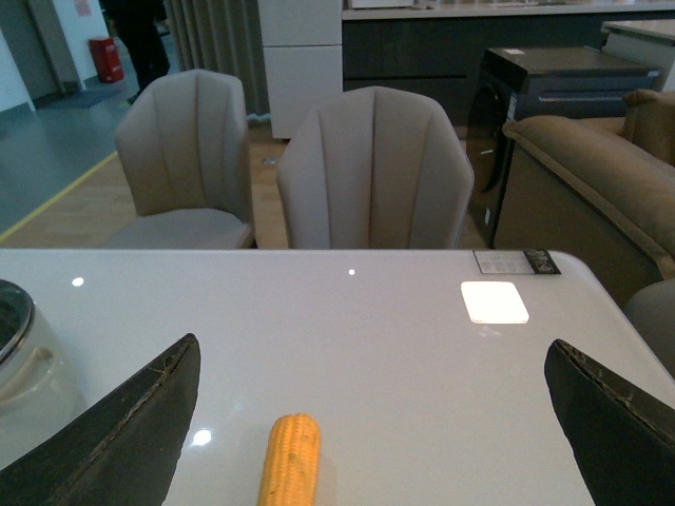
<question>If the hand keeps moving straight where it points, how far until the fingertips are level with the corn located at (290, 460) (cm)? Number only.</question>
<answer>15.6</answer>
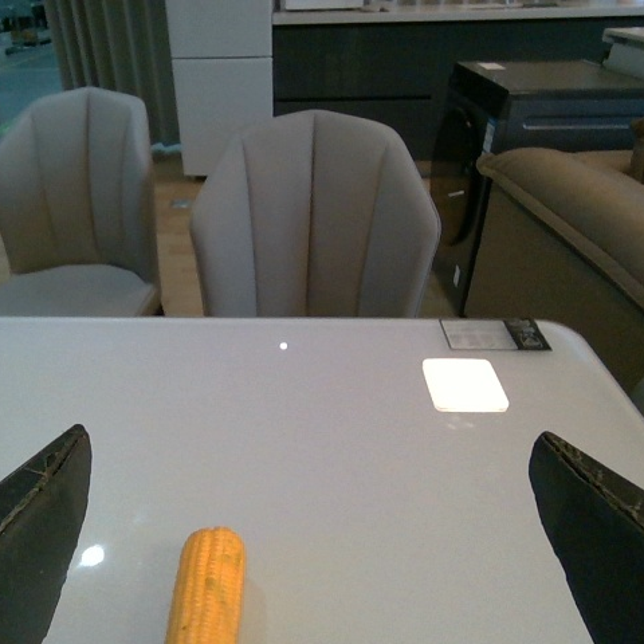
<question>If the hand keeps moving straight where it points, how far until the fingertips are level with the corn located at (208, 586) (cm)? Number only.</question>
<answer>15.5</answer>
